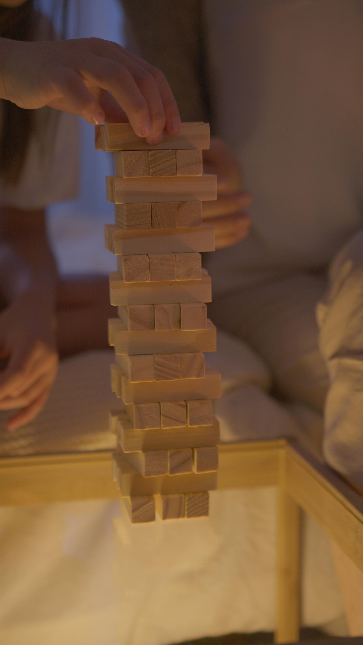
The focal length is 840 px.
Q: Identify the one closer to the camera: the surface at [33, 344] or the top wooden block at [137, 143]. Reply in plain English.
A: Comparing the surface at [33, 344] and the top wooden block at [137, 143], the smaller distance from the camera belongs to the top wooden block at [137, 143].
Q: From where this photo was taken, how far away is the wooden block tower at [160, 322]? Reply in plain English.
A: The wooden block tower at [160, 322] has a depth from the camera of 585 mm.
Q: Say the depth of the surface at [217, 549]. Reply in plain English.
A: The surface at [217, 549] is at a depth of 689 mm.
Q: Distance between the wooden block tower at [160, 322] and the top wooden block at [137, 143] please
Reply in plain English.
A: The estimated distance from the top wooden block at [137, 143] to the wooden block tower at [160, 322] is 123 mm.
